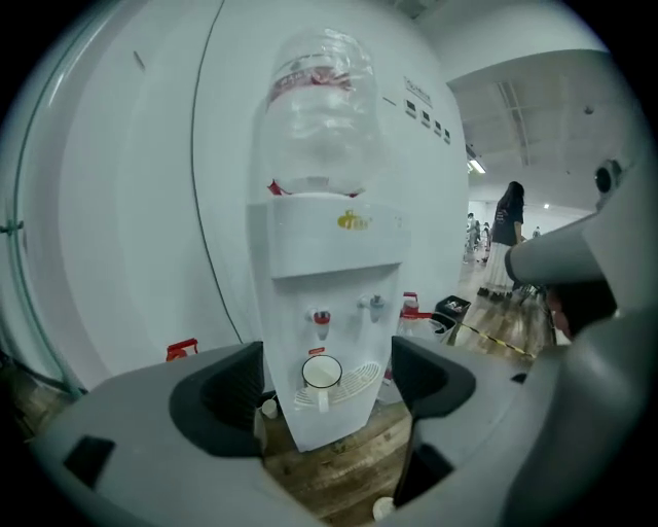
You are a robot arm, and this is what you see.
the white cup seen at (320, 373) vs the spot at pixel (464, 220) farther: The spot at pixel (464, 220).
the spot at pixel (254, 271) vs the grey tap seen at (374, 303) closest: The spot at pixel (254, 271).
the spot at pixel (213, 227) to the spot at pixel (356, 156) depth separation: 3.8 in.
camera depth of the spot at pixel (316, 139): 8.6 in.
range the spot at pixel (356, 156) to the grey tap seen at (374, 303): 10.5 in.
